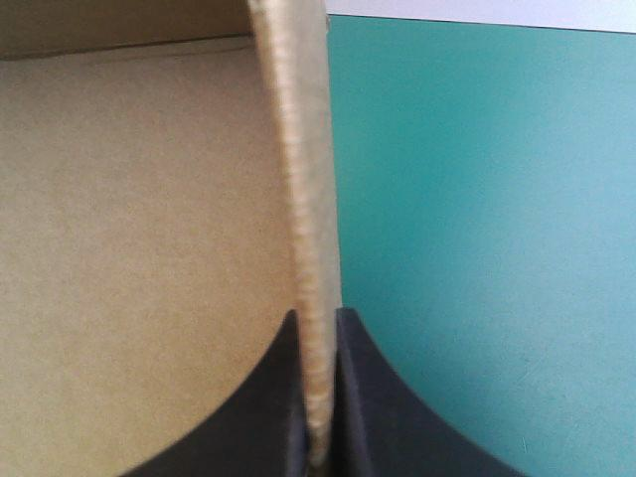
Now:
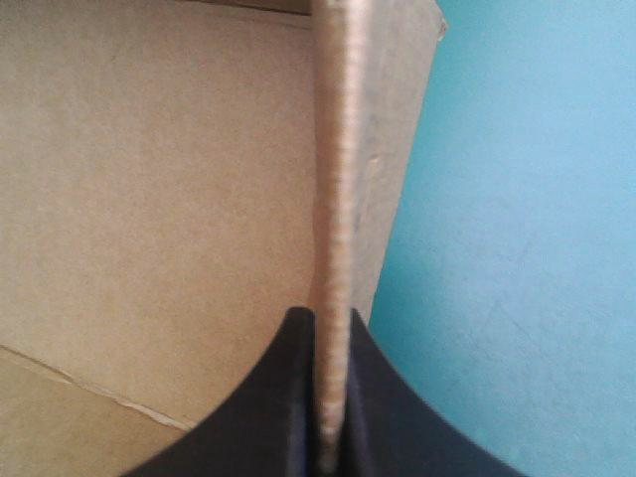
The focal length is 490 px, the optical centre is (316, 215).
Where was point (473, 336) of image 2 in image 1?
hidden
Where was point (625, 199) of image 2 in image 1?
[505, 260]
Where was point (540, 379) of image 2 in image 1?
hidden
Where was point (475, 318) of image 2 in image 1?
hidden
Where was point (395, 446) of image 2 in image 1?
on the gripper
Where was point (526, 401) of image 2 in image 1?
hidden
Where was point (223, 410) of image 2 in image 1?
on the gripper
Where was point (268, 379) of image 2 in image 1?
on the gripper
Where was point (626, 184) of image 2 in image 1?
[507, 248]
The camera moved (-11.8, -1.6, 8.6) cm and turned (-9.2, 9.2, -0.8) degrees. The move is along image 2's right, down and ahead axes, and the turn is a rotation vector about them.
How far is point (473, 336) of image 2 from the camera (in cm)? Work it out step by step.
Same point in image 1: hidden, so can't triangulate
Depth ≈ 32.1 cm
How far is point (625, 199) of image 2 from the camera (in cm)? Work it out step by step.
Same point in image 1: (505, 260)
Lens distortion: small
Corrected for the turn = (505, 260) rotated by (9.2, -9.2, 0.8) degrees = (419, 183)
Disparity in x = 419 - 625 = -206 px
Pixels from centre = 419 - 316 = 103 px
Depth = (focal length × move right - pixels from centre × move ahead) / disparity = (490 × (-11.8) - 103 × 8.6) / (-206) = (-5782 - 885.8) / (-206) = -6667.8 / (-206) = 32.4 cm
